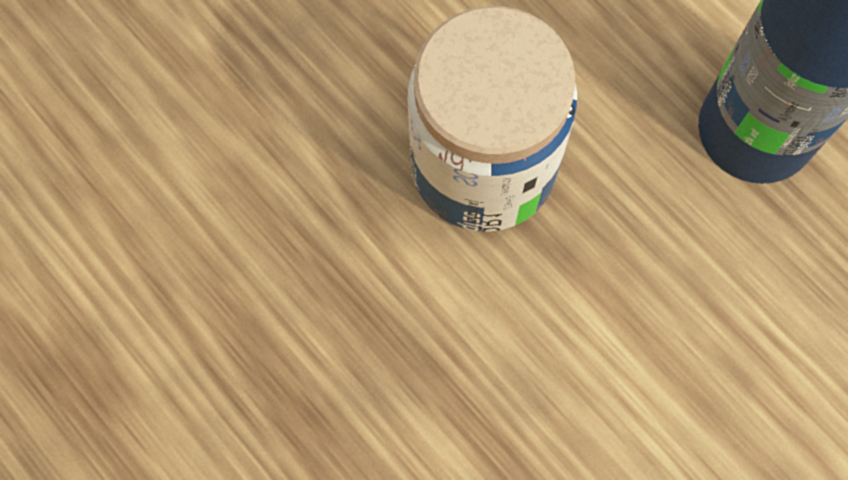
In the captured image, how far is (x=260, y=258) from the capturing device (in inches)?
21.91

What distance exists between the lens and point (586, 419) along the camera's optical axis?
533 millimetres

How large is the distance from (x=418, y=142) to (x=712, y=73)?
7.13 inches

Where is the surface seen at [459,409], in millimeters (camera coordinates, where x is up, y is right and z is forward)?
(-80, 17, 535)

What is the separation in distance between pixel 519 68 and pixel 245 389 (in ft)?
0.657

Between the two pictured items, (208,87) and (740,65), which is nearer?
(740,65)

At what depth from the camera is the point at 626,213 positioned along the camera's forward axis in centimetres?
56.2

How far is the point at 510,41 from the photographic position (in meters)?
0.473

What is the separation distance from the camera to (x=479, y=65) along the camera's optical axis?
0.470 metres

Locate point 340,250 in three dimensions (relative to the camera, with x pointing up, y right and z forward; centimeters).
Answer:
(-0.5, -4.1, 55.7)

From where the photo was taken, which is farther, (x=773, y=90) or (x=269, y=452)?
(x=269, y=452)

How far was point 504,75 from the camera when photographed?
468mm

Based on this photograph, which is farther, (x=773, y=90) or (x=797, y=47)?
(x=773, y=90)

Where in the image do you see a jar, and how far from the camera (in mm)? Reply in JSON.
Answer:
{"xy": [490, 116], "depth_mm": 463}

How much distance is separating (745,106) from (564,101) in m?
0.095

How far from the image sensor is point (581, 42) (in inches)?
23.16

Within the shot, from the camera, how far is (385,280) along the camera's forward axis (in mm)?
553

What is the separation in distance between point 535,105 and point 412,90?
0.183 feet
